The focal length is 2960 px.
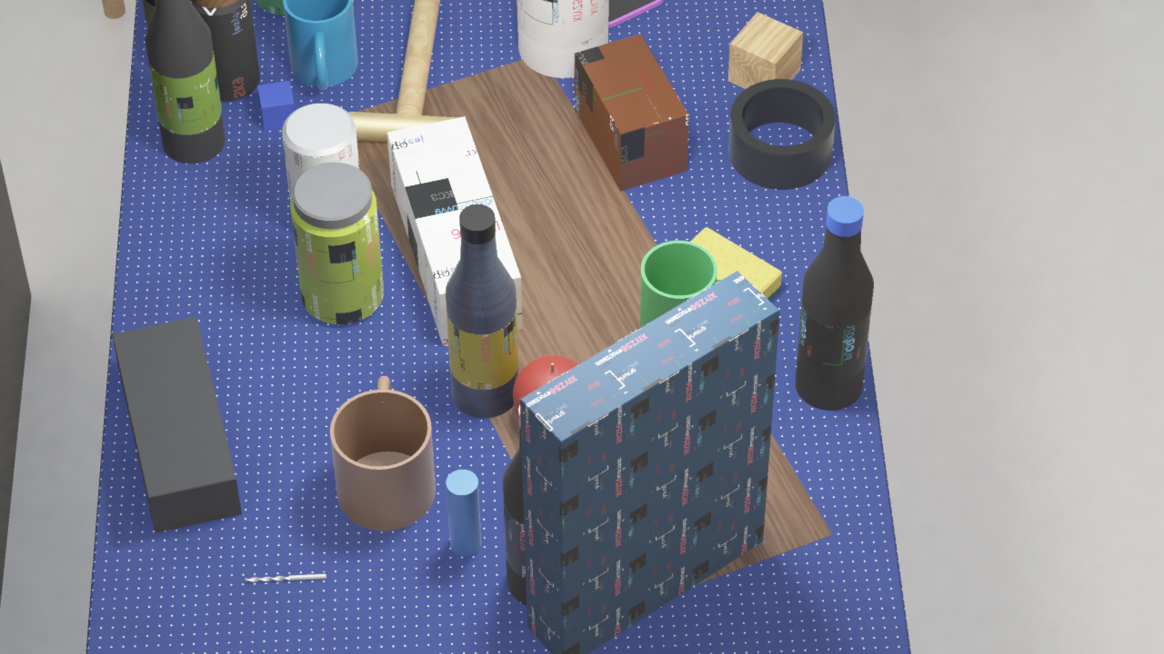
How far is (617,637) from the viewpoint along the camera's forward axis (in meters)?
2.452

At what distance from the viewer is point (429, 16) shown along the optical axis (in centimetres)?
288.6

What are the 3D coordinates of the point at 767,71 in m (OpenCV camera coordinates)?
(0.176, -0.244, 2.820)

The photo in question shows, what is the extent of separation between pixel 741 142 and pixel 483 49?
0.300 metres

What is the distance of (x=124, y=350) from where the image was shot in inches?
101.74

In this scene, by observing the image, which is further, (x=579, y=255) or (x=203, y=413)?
(x=579, y=255)

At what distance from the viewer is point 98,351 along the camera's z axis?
3514mm

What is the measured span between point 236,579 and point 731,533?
41.8cm

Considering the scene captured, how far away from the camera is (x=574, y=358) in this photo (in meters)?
2.642

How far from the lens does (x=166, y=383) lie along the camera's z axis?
2.560 m

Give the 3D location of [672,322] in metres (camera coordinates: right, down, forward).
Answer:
(0.069, -0.004, 2.270)

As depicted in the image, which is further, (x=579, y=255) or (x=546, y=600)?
(x=579, y=255)

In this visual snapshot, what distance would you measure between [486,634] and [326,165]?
44.6 centimetres

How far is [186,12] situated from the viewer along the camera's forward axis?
2672mm

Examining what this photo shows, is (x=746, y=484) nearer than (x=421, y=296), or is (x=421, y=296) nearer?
(x=746, y=484)

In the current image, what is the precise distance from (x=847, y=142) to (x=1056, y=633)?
765mm

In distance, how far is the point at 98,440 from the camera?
342.9 cm

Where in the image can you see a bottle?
(481, 320)
